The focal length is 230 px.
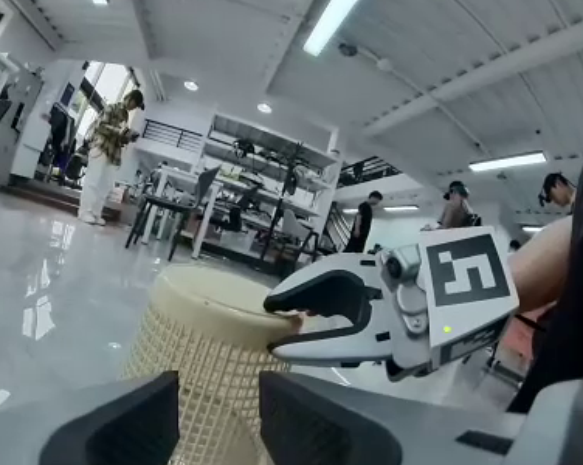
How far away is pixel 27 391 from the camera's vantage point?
15.2 cm

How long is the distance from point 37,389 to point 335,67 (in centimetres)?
393.7

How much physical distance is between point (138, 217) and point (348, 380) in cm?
159.0

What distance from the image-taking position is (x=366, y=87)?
3.275m

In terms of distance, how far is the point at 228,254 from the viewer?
313.5 cm

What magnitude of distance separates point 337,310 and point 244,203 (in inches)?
101.19

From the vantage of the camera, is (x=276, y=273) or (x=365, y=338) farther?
(x=276, y=273)

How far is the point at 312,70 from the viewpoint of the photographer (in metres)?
3.184

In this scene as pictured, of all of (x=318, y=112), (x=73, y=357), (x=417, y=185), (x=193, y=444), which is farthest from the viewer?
(x=417, y=185)

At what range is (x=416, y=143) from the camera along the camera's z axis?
13.921 ft

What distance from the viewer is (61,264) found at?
65.3cm

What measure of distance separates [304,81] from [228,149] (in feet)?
5.528

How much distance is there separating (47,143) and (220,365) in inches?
202.05

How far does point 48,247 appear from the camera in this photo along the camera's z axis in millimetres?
755

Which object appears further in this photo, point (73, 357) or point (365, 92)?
point (365, 92)

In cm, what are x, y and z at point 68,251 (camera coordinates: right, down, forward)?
(-109.3, 7.4, 82.5)

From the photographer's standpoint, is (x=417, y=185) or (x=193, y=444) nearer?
(x=193, y=444)

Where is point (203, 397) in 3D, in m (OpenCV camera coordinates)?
(-0.071, 0.150, 0.170)

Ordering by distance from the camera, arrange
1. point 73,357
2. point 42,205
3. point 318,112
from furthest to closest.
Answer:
point 318,112 > point 42,205 > point 73,357

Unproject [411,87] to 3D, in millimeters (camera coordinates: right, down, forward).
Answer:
(1711, -1941, 2984)

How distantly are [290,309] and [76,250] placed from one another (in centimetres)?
131.9

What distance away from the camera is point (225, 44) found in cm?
283.2

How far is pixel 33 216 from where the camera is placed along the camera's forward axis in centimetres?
121.6
